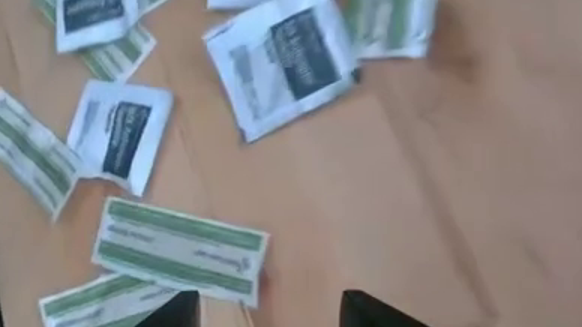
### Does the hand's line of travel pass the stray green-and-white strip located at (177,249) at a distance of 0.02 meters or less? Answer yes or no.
no

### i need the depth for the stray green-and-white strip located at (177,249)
Approximately 0.216 meters.

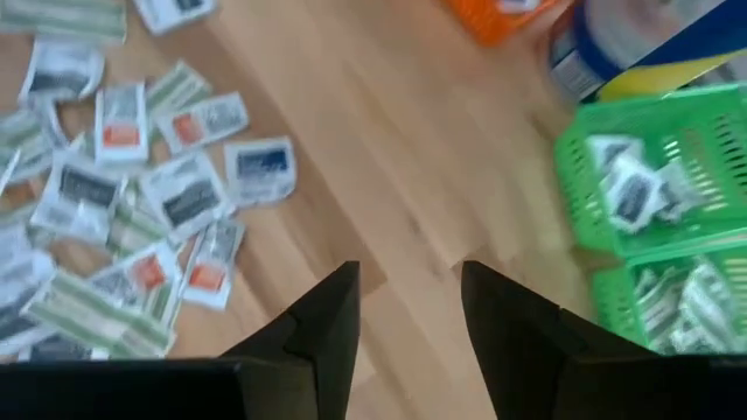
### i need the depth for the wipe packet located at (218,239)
Approximately 0.271 meters.

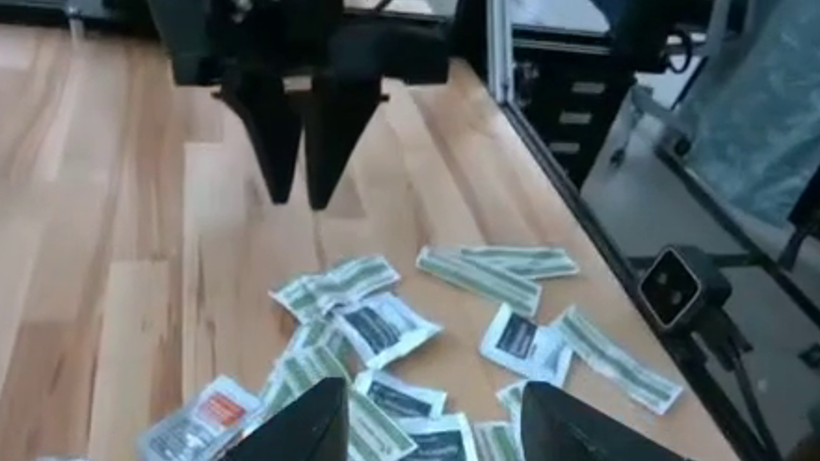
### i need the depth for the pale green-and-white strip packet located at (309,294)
Approximately 0.387 meters.

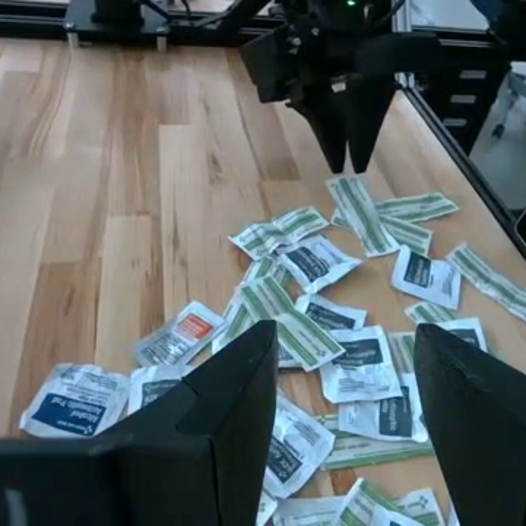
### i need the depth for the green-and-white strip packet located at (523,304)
Approximately 0.387 meters.

